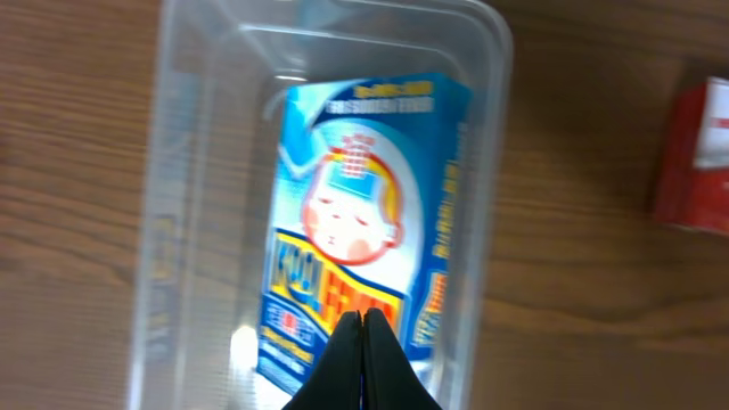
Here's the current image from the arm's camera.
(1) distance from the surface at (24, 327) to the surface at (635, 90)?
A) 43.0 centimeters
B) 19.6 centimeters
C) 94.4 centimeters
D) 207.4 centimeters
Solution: A
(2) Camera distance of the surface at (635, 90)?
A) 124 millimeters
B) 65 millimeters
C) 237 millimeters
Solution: C
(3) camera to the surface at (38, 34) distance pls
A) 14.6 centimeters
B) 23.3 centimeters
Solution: B
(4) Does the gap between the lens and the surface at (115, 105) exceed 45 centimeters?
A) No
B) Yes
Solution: A
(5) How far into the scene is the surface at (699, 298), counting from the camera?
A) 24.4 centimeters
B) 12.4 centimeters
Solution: A
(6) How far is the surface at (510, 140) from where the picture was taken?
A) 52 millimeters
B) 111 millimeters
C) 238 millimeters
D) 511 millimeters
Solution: C
